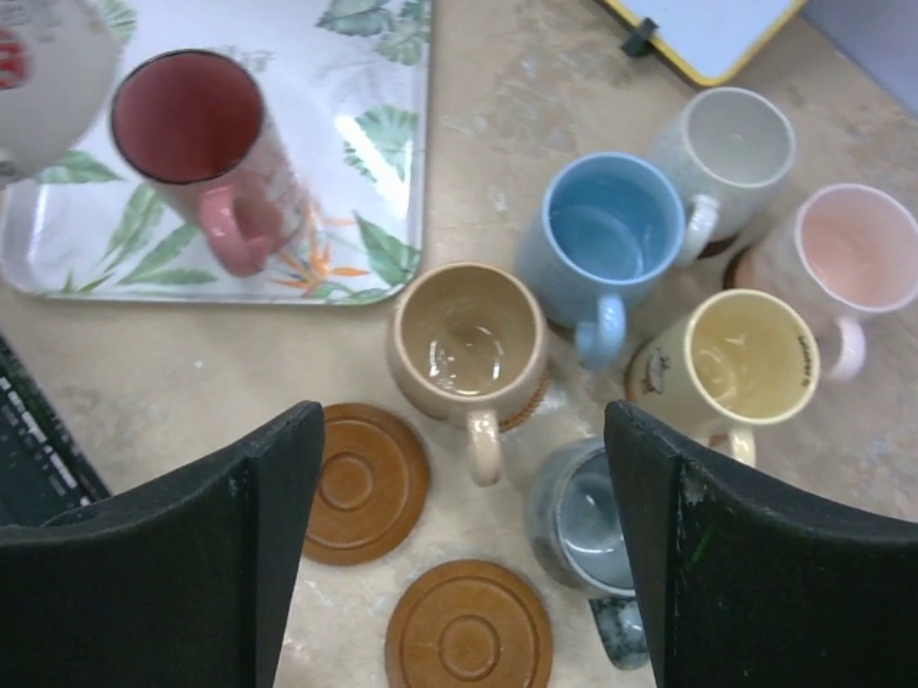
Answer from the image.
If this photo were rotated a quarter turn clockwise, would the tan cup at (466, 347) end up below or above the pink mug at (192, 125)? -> Below.
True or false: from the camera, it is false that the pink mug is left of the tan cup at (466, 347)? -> False.
